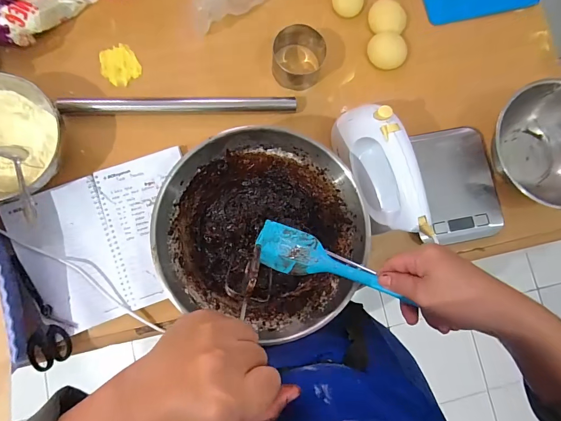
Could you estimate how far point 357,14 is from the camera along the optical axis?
554mm

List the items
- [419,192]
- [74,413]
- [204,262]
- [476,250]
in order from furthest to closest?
[476,250] > [204,262] > [419,192] > [74,413]

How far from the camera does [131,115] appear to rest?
1.712 ft

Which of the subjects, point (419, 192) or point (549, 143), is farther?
point (549, 143)

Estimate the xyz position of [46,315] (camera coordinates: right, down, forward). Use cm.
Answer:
(-32.8, 14.8, 46.7)

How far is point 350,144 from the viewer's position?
453 mm

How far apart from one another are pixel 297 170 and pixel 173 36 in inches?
11.88

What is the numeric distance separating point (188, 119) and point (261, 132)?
0.176 m

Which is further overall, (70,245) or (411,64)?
(411,64)

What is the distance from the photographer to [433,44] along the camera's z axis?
0.566 metres

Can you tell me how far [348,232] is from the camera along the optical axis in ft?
1.493

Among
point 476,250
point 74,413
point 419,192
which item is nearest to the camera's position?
point 74,413

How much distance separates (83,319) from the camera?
467 mm

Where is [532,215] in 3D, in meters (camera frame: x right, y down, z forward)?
(0.390, 0.008, 0.516)

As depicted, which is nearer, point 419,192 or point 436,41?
point 419,192

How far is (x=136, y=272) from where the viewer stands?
1.560 ft

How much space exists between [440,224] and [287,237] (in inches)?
10.81

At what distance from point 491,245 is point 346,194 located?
0.267m

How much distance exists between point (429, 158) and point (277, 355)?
1.396 ft

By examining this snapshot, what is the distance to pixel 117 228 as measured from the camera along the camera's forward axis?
19.19 inches

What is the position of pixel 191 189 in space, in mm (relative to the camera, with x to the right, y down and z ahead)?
(-122, -29, 456)

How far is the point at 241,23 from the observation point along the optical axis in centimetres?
54.7

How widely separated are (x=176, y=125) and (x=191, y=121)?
0.026m
